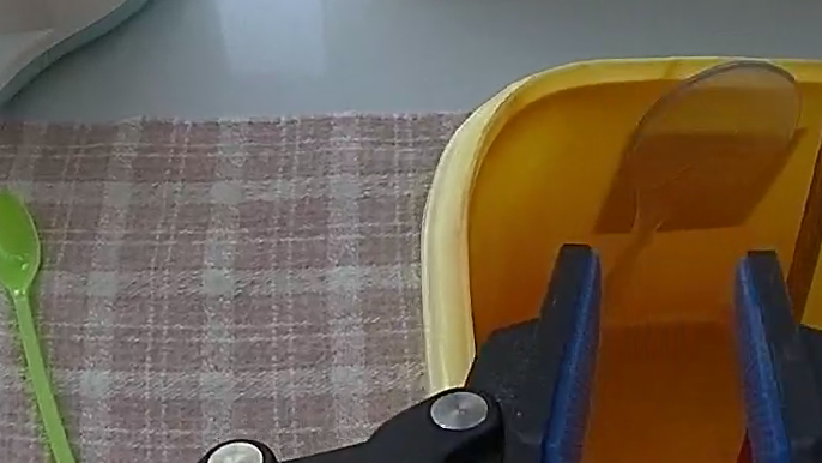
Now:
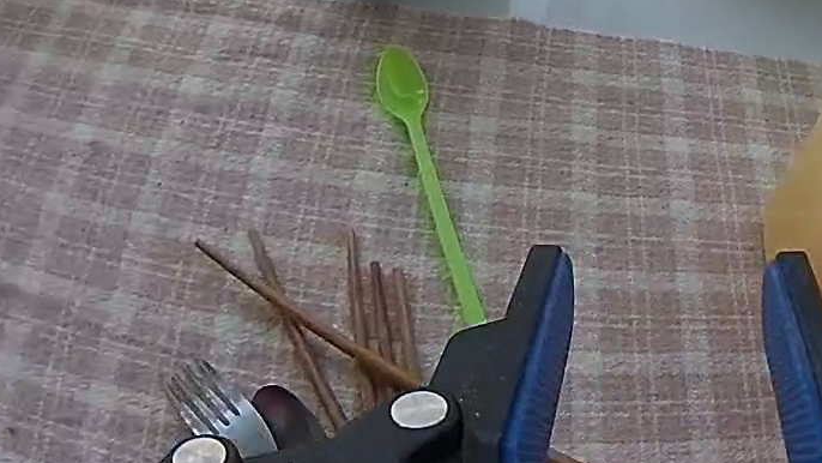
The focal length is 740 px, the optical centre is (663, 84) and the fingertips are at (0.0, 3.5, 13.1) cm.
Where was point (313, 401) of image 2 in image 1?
out of view
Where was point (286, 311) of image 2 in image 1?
out of view
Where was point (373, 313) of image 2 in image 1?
out of view
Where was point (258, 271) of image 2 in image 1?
out of view
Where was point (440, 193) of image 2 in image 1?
[50, 390]
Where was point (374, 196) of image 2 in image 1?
out of view
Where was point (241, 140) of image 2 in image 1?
out of view
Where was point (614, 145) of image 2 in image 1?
[257, 293]
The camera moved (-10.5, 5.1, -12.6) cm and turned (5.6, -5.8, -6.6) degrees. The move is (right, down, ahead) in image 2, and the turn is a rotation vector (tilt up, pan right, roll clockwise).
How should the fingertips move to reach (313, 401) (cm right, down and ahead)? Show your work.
Match in image 1: out of view, so can't triangulate
Depth ~ 23.3 cm
Right of the camera ~ -13.0 cm
Down from the camera ~ 11.7 cm
From the fingertips = (right, down, depth) - fingertips = (-13.0, 11.7, 23.3) - (0.0, 3.5, 13.1) = (-13.0, 8.2, 10.2) cm
Would closing now pinch that exact spot? no
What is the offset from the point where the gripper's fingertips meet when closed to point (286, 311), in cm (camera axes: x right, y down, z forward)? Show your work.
Match in image 1: out of view, so can't triangulate
Depth ~ 24.5 cm
Right of the camera ~ -14.3 cm
Down from the camera ~ 8.6 cm
From the fingertips = (right, down, depth) - fingertips = (-14.3, 8.6, 24.5) - (0.0, 3.5, 13.1) = (-14.3, 5.1, 11.4) cm
Would closing now pinch that exact spot? no
